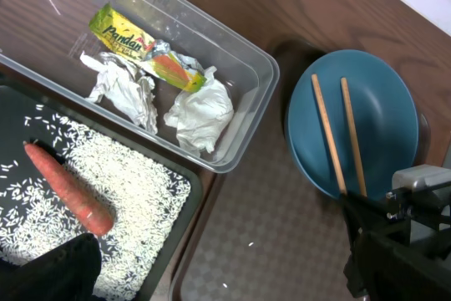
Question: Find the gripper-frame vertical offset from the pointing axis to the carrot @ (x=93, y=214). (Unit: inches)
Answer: 4.7 in down

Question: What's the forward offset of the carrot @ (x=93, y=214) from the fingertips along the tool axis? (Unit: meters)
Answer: 0.162 m

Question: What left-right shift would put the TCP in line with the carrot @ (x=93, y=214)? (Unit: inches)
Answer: 5.7 in to the left

